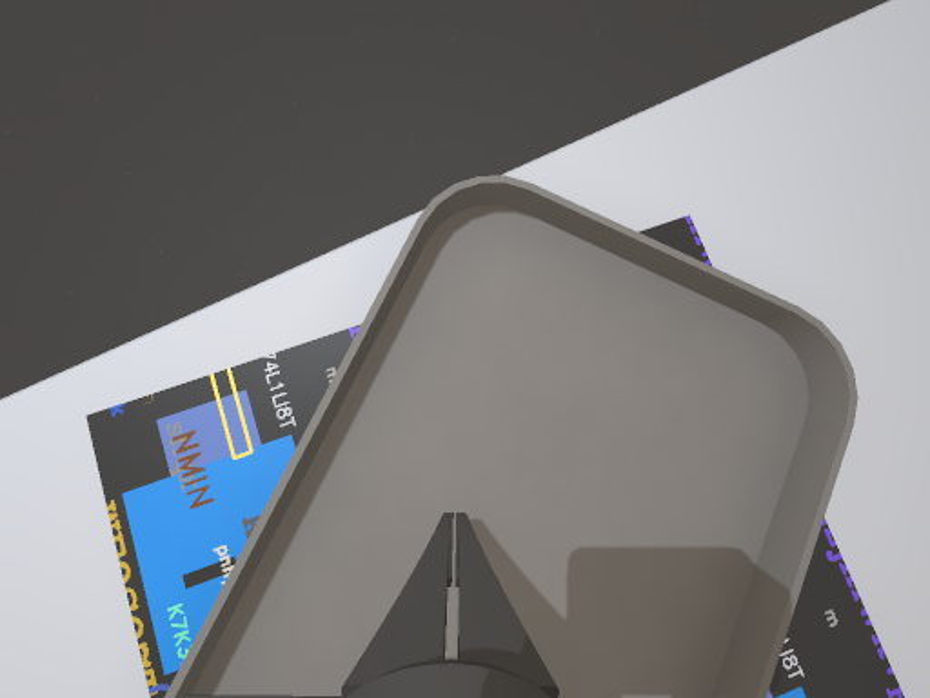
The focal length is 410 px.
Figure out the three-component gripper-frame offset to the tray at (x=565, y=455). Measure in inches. right by 2.1, up by 0.5, forward by 1.1
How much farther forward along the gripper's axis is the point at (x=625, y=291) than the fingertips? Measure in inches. 2.5
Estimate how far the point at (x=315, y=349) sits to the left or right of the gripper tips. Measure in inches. left by 2.8
